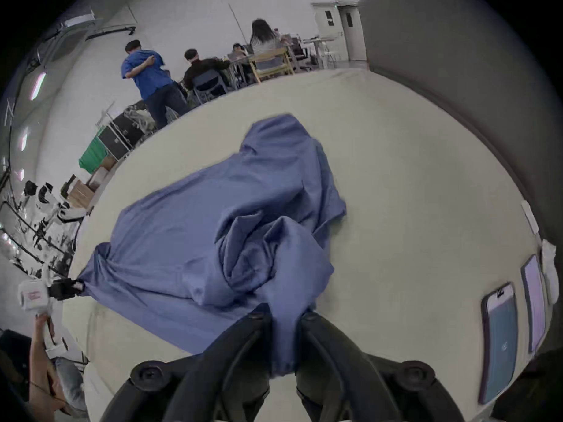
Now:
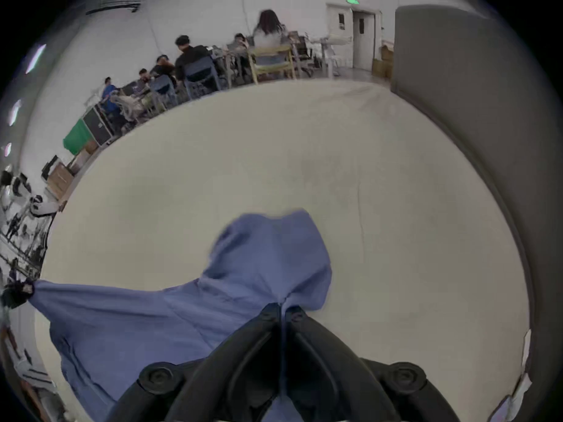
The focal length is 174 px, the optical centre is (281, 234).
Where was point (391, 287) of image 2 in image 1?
[348, 139]
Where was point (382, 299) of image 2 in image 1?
[343, 143]
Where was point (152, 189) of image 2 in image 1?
[197, 142]
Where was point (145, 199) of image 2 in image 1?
[193, 147]
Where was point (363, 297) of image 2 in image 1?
[331, 143]
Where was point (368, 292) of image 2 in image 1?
[333, 141]
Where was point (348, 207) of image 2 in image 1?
[320, 118]
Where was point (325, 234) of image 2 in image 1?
[307, 127]
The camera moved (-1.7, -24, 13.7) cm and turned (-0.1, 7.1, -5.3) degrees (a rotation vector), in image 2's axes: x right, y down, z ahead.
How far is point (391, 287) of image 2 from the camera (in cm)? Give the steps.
In image 1: (348, 139)
Lens distortion: too large to triangulate
Depth by eye ≈ 17.4 cm
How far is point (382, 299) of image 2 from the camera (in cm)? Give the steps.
In image 1: (343, 143)
Lens distortion: too large to triangulate
Depth by eye ≈ 16.9 cm
